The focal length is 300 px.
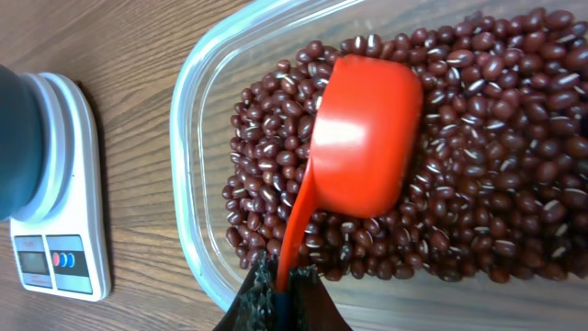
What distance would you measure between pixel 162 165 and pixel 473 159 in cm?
21.6

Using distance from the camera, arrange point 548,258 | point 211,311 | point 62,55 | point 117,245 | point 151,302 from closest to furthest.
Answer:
1. point 548,258
2. point 211,311
3. point 151,302
4. point 117,245
5. point 62,55

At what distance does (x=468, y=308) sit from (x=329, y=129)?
0.112m

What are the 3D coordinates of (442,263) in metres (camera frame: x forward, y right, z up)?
(0.104, 0.053, -0.035)

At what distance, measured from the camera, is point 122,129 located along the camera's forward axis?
26.6cm

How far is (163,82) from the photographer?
0.788 ft

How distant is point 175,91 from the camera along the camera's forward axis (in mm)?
121

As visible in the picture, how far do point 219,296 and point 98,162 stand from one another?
0.227 metres

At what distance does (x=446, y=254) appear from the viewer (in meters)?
0.104

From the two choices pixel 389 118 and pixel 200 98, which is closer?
pixel 389 118

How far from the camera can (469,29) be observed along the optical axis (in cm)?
10.6

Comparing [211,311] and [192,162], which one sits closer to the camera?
[192,162]

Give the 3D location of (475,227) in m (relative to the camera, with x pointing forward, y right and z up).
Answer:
(0.101, 0.063, -0.022)

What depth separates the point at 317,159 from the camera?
9.8 cm

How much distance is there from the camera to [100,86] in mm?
283

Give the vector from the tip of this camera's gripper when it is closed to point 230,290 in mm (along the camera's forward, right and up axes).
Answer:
(20, -24, -14)

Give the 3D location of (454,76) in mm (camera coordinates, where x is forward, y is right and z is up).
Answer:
(105, 58, 31)

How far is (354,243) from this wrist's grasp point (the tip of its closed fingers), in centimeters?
3.2

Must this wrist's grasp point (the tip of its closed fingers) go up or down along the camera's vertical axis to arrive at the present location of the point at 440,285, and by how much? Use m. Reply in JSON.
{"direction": "down", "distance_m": 0.024}

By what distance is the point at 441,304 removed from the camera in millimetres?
143

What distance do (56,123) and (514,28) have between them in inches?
12.37

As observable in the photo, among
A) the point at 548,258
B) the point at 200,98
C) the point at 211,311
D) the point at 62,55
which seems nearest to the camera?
the point at 548,258

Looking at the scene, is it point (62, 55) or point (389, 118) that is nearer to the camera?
point (389, 118)

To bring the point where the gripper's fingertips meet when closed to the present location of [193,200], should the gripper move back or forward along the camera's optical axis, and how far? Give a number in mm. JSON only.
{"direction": "forward", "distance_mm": 29}

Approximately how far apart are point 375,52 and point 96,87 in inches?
11.11

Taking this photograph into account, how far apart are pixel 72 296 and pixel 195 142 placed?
263mm

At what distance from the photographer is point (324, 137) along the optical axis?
97mm
